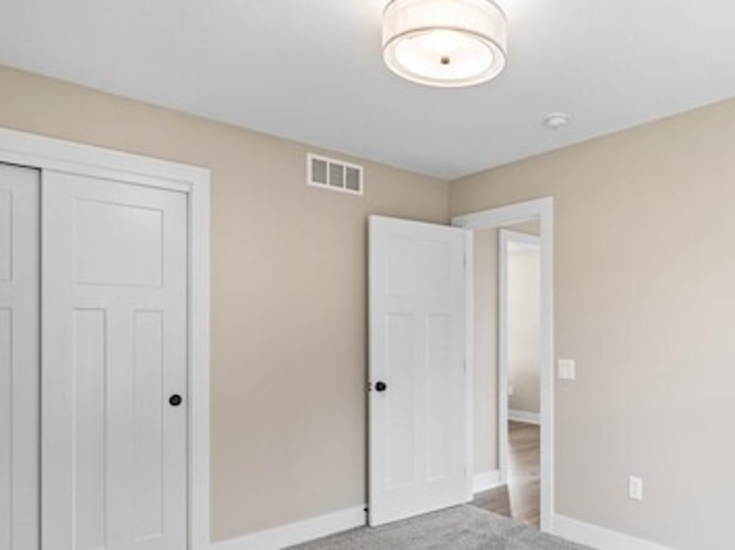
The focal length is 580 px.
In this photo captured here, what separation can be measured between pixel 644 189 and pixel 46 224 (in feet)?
9.84

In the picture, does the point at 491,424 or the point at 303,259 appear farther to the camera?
the point at 491,424

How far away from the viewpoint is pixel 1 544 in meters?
2.84

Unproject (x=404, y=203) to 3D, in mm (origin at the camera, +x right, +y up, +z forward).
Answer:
(299, 498, 4274)

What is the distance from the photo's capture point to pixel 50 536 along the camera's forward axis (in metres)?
2.93

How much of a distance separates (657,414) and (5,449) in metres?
3.16

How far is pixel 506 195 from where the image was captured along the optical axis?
4013 mm

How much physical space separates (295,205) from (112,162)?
0.97 meters

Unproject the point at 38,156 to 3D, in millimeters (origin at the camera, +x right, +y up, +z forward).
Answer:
(-1441, 515, 3065)

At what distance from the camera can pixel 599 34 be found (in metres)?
2.28

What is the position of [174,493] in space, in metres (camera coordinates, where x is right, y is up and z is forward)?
(-0.99, -1.17, 3.25)

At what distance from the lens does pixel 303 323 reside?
3.74 metres

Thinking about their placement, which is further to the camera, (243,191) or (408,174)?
(408,174)

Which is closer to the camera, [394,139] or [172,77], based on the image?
[172,77]

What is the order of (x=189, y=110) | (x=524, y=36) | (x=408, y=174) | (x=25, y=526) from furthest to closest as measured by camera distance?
(x=408, y=174) → (x=189, y=110) → (x=25, y=526) → (x=524, y=36)

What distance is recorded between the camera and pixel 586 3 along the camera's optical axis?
6.85ft

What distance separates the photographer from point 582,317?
133 inches

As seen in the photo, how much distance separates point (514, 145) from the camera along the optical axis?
364 cm

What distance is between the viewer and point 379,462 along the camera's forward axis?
3.84m

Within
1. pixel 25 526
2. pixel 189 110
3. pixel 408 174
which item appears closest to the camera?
pixel 25 526

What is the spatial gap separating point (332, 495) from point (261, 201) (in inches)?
73.6

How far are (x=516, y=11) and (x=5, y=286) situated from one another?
2485 mm

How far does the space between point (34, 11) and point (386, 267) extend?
218cm
